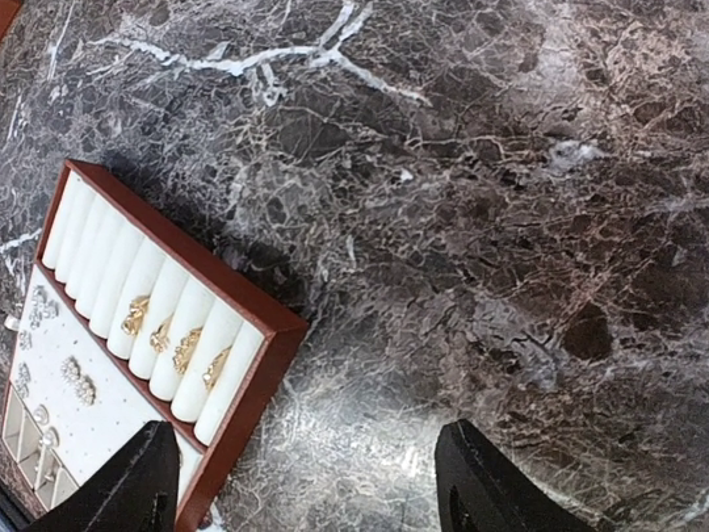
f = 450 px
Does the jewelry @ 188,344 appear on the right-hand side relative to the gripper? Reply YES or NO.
NO
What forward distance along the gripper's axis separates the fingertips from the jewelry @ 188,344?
6.0 cm in the pointing direction.
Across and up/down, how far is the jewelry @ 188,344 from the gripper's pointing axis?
You'd move 4.4 cm left and 2.3 cm down.
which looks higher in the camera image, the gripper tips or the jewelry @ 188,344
The jewelry @ 188,344 is higher in the camera image.
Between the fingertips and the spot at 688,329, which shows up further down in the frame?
The fingertips are further down in the frame.
